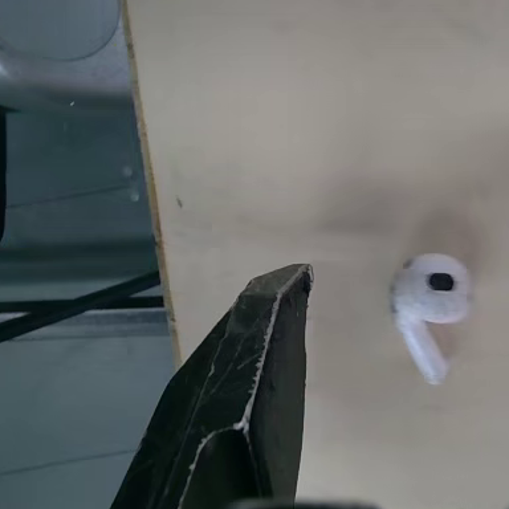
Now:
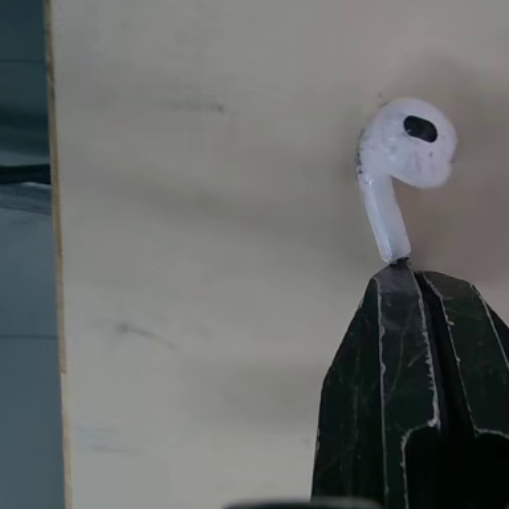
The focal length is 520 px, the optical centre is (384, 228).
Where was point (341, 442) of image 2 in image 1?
on the gripper
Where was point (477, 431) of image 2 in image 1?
on the gripper
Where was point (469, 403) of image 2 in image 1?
on the gripper
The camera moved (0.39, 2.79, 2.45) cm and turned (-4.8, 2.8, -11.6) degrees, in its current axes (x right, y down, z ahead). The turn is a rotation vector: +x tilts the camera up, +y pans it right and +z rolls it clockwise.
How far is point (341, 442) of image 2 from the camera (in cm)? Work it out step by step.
Same point in image 1: it moves with the camera, so can't triangulate
Estimated depth ≈ 6.1 cm
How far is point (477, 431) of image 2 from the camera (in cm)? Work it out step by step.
Same point in image 1: it moves with the camera, so can't triangulate
Estimated depth ≈ 5.8 cm
